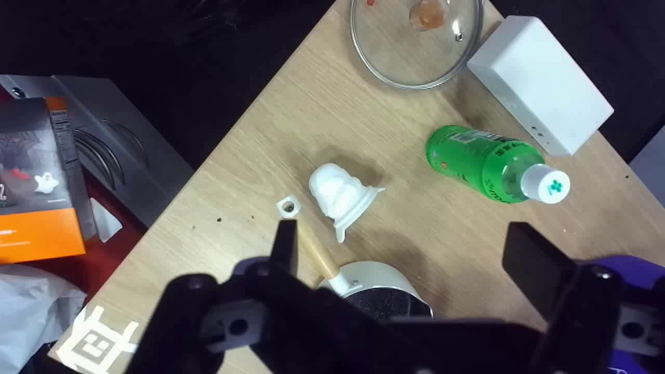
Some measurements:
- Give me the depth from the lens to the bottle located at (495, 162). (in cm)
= 37.7
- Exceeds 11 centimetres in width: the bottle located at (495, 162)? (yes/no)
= No
